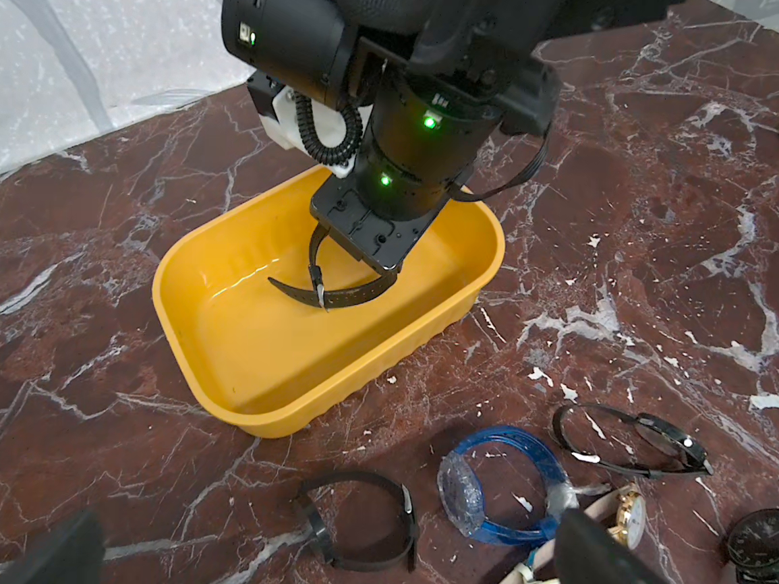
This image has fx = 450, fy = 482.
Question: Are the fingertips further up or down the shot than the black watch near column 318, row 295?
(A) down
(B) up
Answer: A

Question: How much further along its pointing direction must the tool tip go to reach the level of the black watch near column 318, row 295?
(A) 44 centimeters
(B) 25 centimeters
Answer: B

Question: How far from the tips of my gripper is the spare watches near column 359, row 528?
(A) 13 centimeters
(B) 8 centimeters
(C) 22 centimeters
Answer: C

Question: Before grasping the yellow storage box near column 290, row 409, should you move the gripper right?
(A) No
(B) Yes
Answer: A

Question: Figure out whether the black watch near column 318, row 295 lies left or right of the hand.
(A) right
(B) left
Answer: B

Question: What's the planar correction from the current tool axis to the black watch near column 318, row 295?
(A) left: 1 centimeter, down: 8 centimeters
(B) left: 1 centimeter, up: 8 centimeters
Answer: A

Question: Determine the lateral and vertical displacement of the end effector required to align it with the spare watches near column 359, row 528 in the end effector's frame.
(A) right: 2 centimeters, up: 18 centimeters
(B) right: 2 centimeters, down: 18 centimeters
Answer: B

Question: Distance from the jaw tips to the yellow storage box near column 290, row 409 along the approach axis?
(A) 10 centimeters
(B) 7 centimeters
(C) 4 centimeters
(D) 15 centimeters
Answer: D

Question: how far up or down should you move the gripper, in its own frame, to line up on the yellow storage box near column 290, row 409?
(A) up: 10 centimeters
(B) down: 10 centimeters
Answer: B

